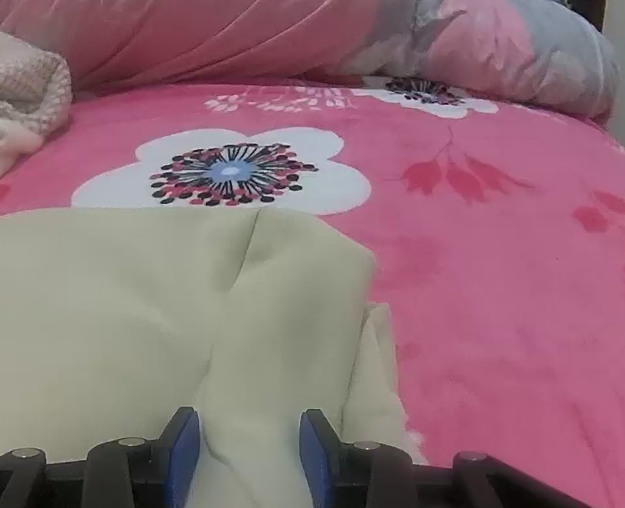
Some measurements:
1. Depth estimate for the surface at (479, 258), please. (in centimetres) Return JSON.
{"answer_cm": 31.6}
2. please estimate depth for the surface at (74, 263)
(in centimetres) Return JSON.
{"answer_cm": 16.7}
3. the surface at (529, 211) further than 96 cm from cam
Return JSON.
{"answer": false}
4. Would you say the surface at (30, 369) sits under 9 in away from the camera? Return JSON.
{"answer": true}
